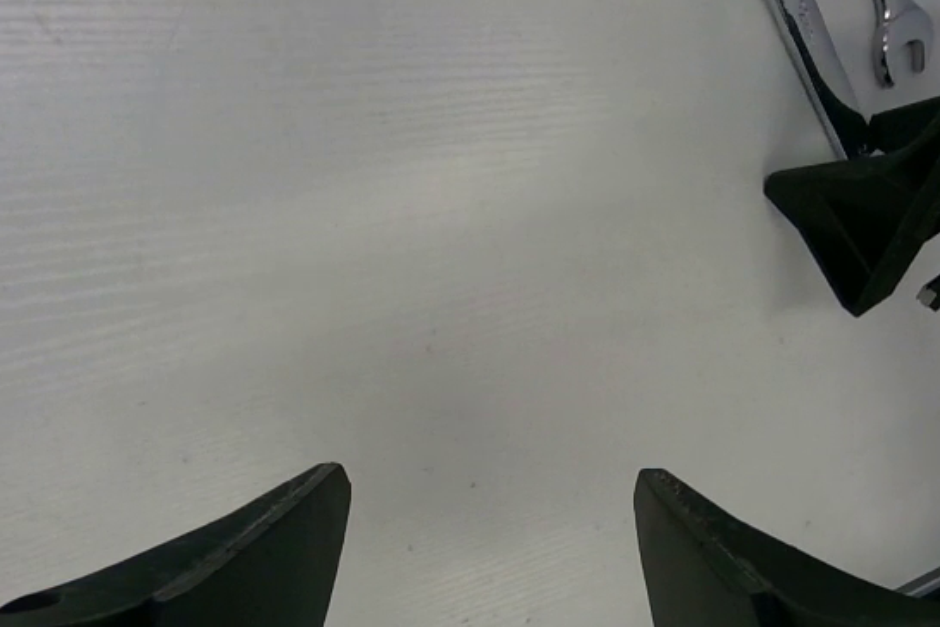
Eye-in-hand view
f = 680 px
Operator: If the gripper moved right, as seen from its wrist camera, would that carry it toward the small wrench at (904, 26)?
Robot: yes
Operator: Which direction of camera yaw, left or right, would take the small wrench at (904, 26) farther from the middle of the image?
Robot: left
